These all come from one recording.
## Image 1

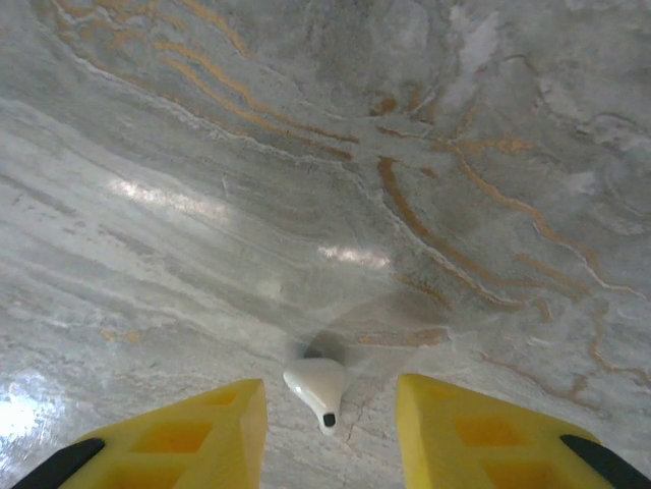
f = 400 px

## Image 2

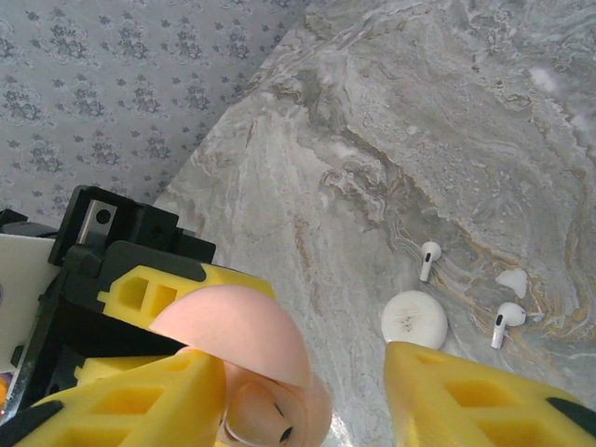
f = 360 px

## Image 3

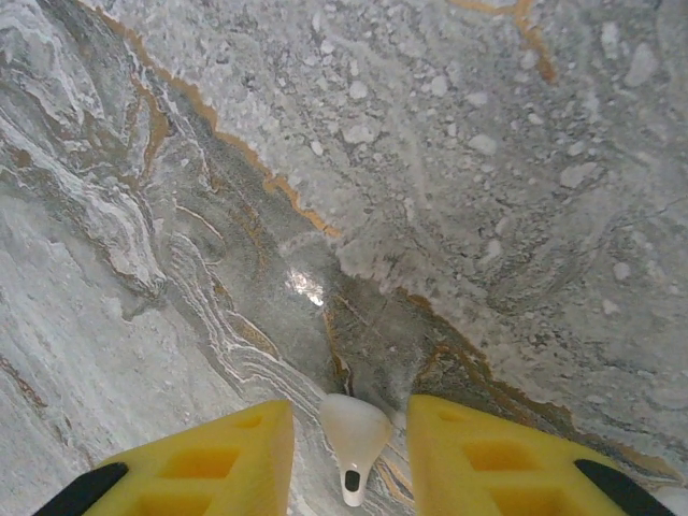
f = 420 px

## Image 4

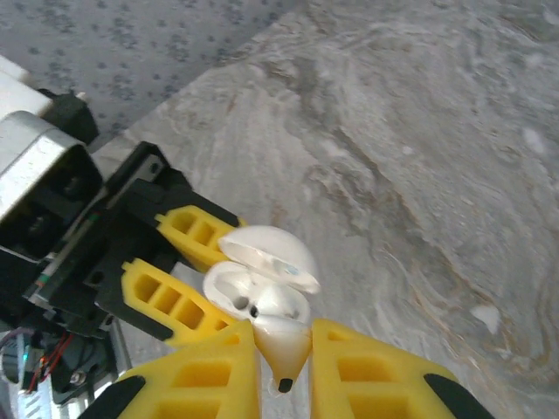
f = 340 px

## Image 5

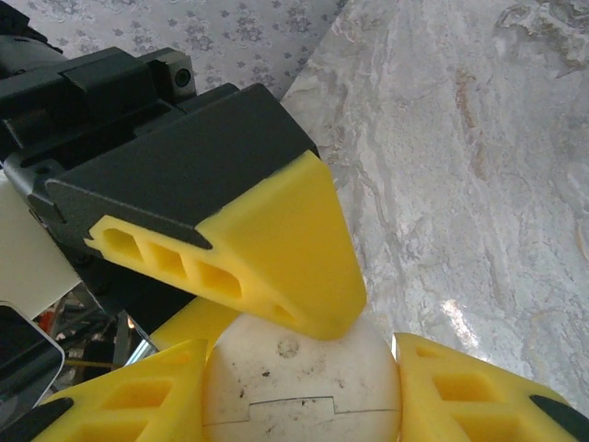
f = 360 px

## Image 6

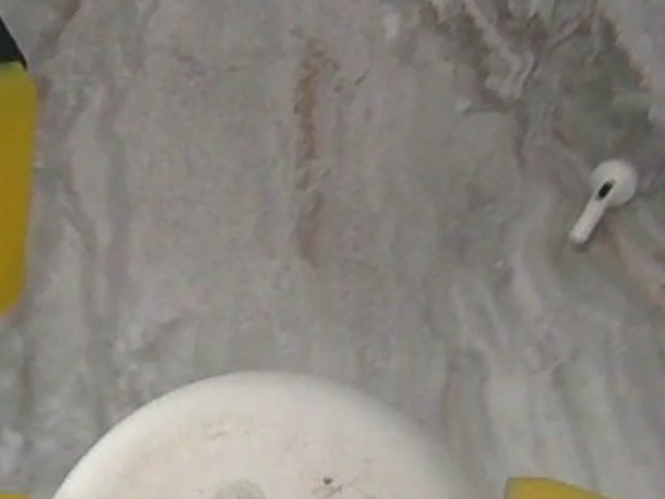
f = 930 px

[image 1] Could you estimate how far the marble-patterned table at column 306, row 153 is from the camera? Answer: 8.4 centimeters.
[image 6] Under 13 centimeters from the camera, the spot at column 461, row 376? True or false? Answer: False.
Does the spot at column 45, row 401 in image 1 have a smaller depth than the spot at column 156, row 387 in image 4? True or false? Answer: False.
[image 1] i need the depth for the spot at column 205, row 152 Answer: 8.6 centimeters.
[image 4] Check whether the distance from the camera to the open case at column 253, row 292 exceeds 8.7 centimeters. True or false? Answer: True.
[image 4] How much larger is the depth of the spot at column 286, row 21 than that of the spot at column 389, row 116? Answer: 17.1 centimeters.
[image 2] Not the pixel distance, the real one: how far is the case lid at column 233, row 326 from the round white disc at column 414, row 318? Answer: 21.4 centimeters.
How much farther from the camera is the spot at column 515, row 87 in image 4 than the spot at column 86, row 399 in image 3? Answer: 21.8 centimeters.
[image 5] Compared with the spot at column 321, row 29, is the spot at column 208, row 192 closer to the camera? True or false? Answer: True.
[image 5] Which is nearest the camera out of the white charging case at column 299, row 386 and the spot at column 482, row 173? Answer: The white charging case at column 299, row 386.
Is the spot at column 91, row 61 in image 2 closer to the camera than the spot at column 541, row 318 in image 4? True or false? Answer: False.
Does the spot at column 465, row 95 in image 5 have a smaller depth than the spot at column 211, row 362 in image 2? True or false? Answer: False.
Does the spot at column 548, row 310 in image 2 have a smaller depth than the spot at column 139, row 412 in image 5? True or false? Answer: False.
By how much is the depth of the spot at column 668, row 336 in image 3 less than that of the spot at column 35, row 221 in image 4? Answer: 4.5 centimeters.
